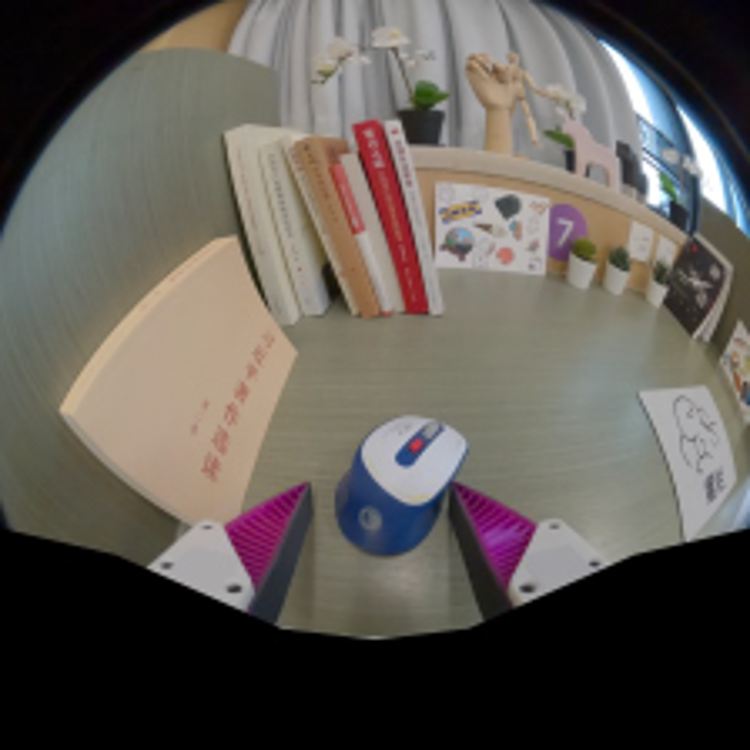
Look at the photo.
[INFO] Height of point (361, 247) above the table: 0.094 m
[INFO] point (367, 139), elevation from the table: 0.218 m
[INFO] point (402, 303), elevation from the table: 0.017 m
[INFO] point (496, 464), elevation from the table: 0.000 m
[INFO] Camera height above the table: 0.202 m
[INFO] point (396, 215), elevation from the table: 0.129 m
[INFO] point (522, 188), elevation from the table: 0.155 m
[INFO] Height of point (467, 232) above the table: 0.064 m
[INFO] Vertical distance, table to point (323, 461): 0.000 m
